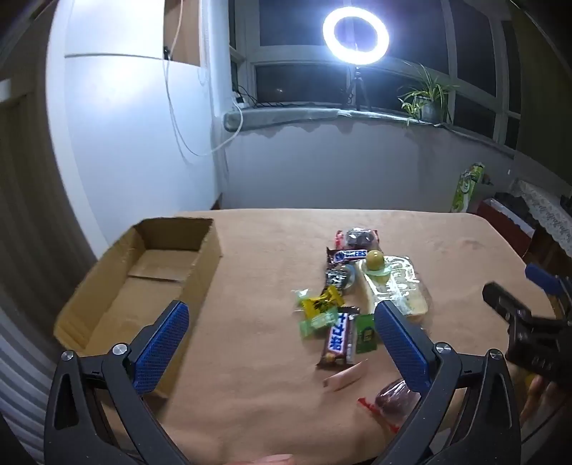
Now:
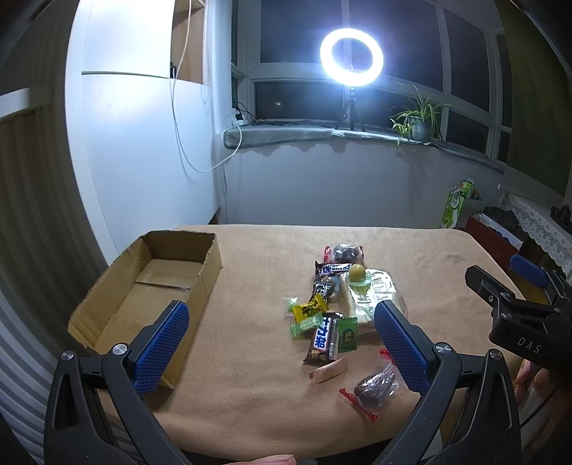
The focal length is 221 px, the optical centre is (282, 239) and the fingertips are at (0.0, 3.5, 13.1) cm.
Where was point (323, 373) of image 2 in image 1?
[340, 380]
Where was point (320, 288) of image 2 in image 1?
[333, 278]
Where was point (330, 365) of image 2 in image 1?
[348, 370]
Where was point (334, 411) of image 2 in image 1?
[352, 422]
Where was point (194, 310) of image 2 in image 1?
[191, 307]
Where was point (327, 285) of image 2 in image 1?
[342, 274]
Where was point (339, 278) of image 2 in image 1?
[354, 267]
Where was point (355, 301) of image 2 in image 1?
[375, 293]
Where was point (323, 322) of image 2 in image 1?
[338, 319]
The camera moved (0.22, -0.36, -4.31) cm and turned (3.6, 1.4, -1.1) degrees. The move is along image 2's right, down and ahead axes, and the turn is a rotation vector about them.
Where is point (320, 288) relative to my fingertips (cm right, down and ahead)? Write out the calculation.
Same point in image 1: (333, 278)
Lens distortion: small
With the camera's turn undone = (333, 278) rotated by (-3.6, -1.4, 1.1) degrees = (327, 293)
Parallax in x = 327 - 320 = 7 px, too small to triangulate
Depth by eye ≈ 31.7 cm
Right of the camera ≈ 5.6 cm
Down from the camera ≈ 7.3 cm
Offset = (right, down, depth) - fingertips = (5.6, 7.3, 31.7) - (0.0, 3.5, 13.1) = (5.6, 3.8, 18.6) cm
Would closing now pinch that exact spot? no
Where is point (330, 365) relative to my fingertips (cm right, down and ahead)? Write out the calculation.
Same point in image 1: (348, 370)
Lens distortion: too large to triangulate
Depth by eye ≈ 21.0 cm
Right of the camera ≈ 5.4 cm
Down from the camera ≈ 13.9 cm
Offset = (right, down, depth) - fingertips = (5.4, 13.9, 21.0) - (0.0, 3.5, 13.1) = (5.4, 10.4, 7.9) cm
Would closing now pinch that exact spot? no
